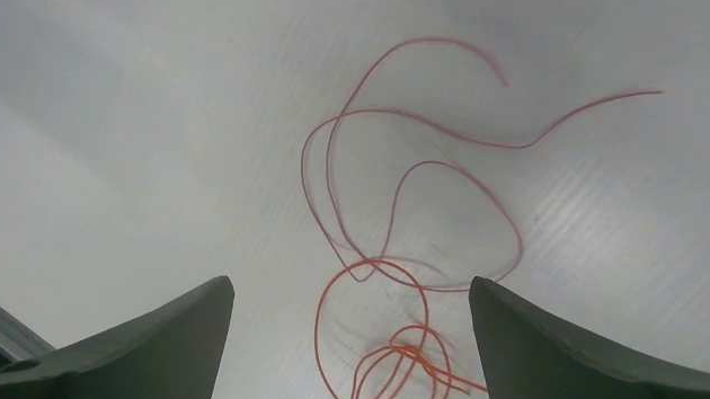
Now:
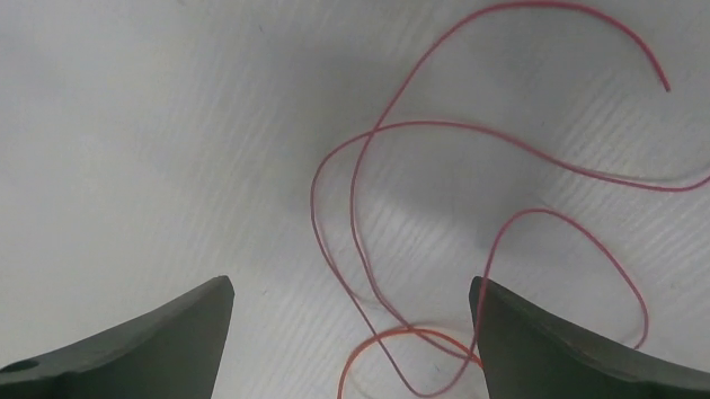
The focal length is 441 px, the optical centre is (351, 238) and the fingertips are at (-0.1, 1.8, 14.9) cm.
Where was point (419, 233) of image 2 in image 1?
[372, 187]
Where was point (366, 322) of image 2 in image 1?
[339, 258]
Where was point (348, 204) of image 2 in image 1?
[325, 169]
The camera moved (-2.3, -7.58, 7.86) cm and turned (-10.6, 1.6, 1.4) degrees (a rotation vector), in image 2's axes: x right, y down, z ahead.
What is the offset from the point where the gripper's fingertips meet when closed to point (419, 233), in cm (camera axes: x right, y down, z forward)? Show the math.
Match in image 1: (372, 187)
Lens distortion: small
With the camera's turn undone = (372, 187) rotated by (10.6, -1.6, -1.4) degrees = (358, 101)
Parallax in y = 101 - 233 = -132 px
Pixels from centre = 101 - 238 = -137 px
Depth = (focal length * move down - pixels from centre * move ahead) / parallax = (441 * (-7.58) - (-137) * 7.86) / (-132) = (-3342.78 - (-1076.82)) / (-132) = -2265.96 / (-132) = 17.2 cm
Right of the camera = (x - centre x) * depth / focal length = (419 - 351) * 17.2 / 441 = 2.7 cm
Down from the camera = (y - centre y) * depth / focal length = (233 - 238) * 17.2 / 441 = -0.2 cm
Offset = (right, down, depth) - fingertips = (2.7, -0.2, 17.2) - (-0.1, 1.8, 14.9) = (2.8, -2.0, 2.3) cm
Between the fingers? no
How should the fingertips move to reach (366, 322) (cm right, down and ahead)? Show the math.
Match in image 1: (339, 258)
Lens distortion: small
With the camera's turn undone = (339, 258) rotated by (10.6, -1.6, -1.4) degrees = (326, 176)
Parallax in y = 176 - 322 = -146 px
Pixels from centre = 176 - 238 = -62 px
Depth = (focal length * move down - pixels from centre * move ahead) / parallax = (441 * (-7.58) - (-62) * 7.86) / (-146) = (-3342.78 - (-487.32)) / (-146) = -2855.46 / (-146) = 19.6 cm
Right of the camera = (x - centre x) * depth / focal length = (366 - 351) * 19.6 / 441 = 0.7 cm
Down from the camera = (y - centre y) * depth / focal length = (322 - 238) * 19.6 / 441 = 3.7 cm
Offset = (right, down, depth) - fingertips = (0.7, 3.7, 19.6) - (-0.1, 1.8, 14.9) = (0.8, 1.9, 4.7) cm
Between the fingers? no
